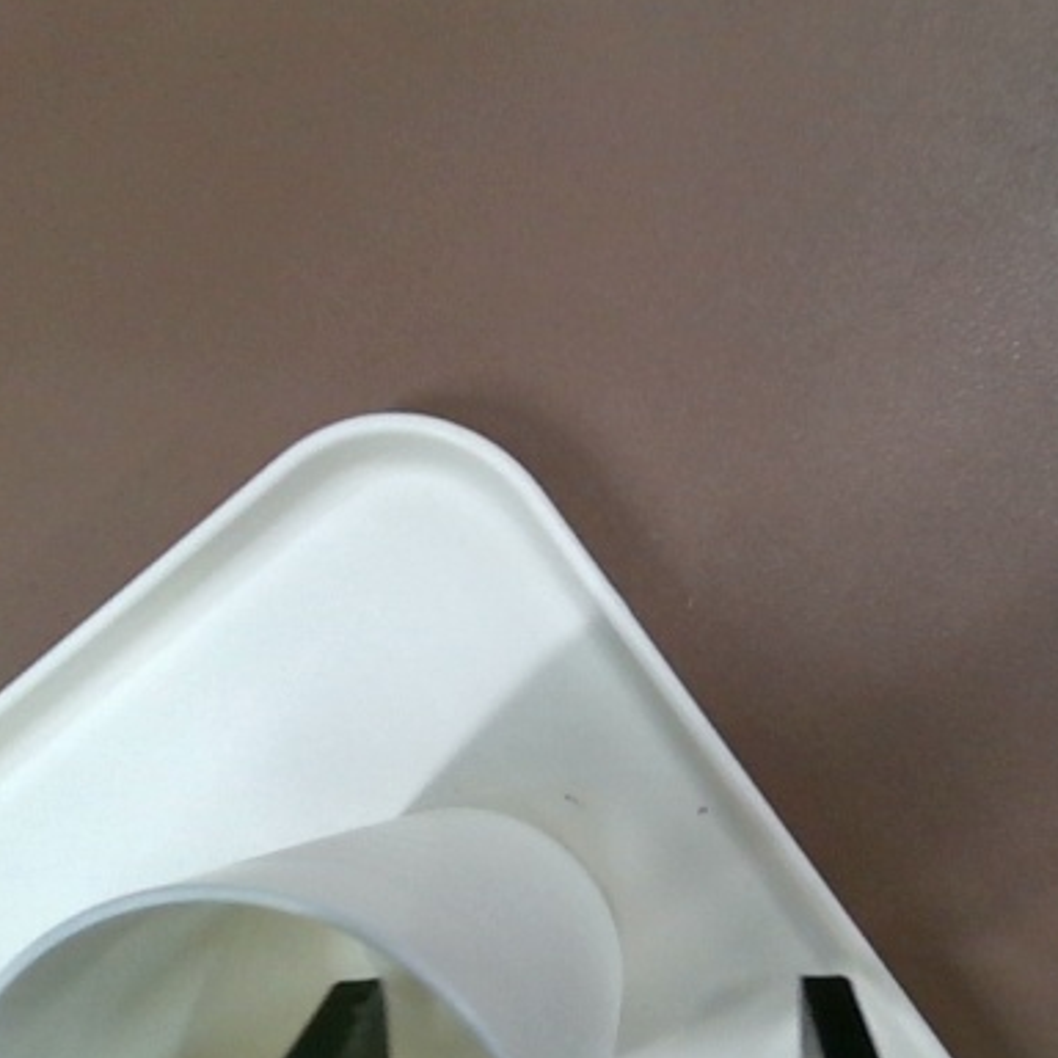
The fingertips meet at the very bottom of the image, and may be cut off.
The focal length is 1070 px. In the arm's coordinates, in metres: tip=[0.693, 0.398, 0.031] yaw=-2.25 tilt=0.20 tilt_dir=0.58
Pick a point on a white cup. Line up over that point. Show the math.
White cup: pixel (166, 998)
Going straight down, the gripper lands at: (589, 1020)
Offset right in the picture ≈ -0.063 m
Offset up in the picture ≈ 0.005 m
Picture right, in the arm's axes = (cos(yaw), sin(yaw)) = (cos(-2.25), sin(-2.25)) = (-0.628, -0.778)
Picture up, in the arm's axes = (-sin(yaw), cos(yaw)) = (0.778, -0.628)
Move = offset right × picture right + offset up × picture up = -0.063 × (-0.628, -0.778) + 0.005 × (0.778, -0.628) = (0.043, 0.046) m
New position = tip + move = (0.693, 0.398) + (0.043, 0.046) = (0.736, 0.444) m
Length of the move = √(0.043² + 0.046²) = 0.063 m
Lined up before the move (within 0.02 m)? 0.063 ≥ 0.02, so no
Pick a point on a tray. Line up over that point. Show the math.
Tray: pixel (387, 635)
Going straight down, the gripper lands at: (589, 1020)
Offset right in the picture ≈ -0.044 m
Offset up in the picture ≈ 0.059 m
Picture right, in the arm's axes = (cos(yaw), sin(yaw)) = (cos(-2.25), sin(-2.25)) = (-0.628, -0.778)
Picture up, in the arm's axes = (-sin(yaw), cos(yaw)) = (0.778, -0.628)
Move = offset right × picture right + offset up × picture up = -0.044 × (-0.628, -0.778) + 0.059 × (0.778, -0.628) = (0.074, -0.003) m
New position = tip + move = (0.693, 0.398) + (0.074, -0.003) = (0.767, 0.395) m
Length of the move = √(0.074² + (-0.003)²) = 0.074 m
Lined up before the move (within 0.02 m)? 0.074 ≥ 0.02, so no
